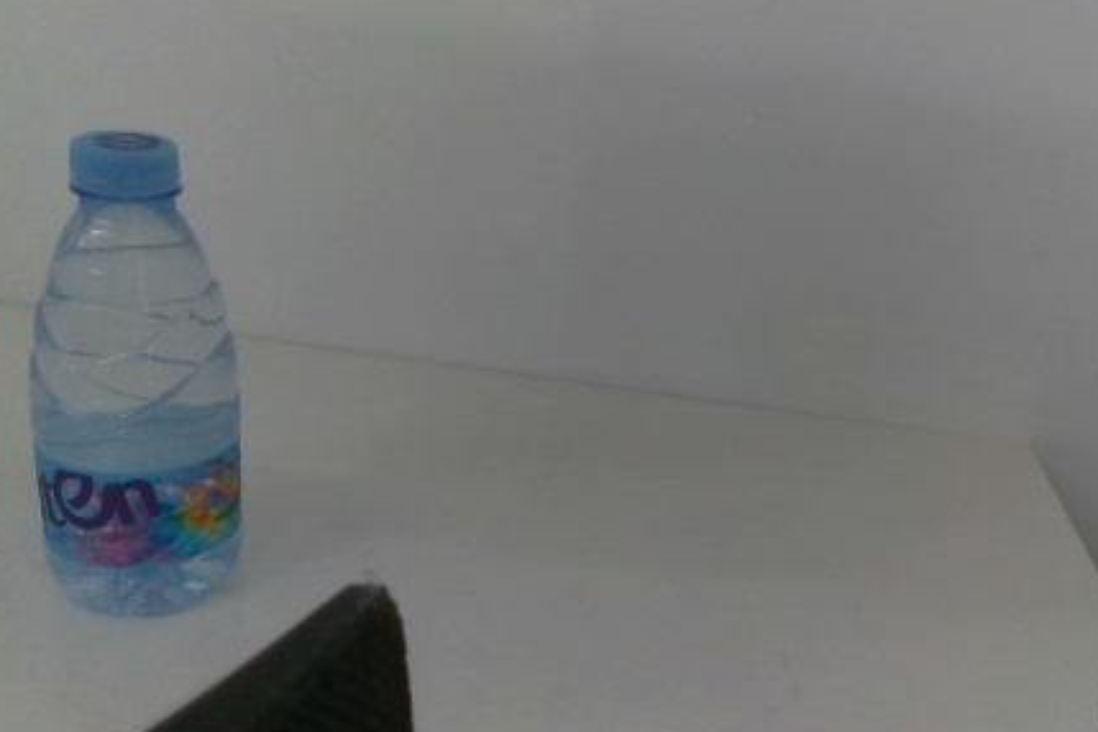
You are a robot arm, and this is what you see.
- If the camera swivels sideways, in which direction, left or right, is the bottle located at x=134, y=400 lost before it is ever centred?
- right
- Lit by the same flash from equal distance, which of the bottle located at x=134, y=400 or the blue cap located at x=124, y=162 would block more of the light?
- the bottle
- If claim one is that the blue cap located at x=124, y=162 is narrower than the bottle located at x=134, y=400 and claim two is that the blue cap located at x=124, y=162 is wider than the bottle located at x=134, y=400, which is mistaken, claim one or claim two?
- claim two
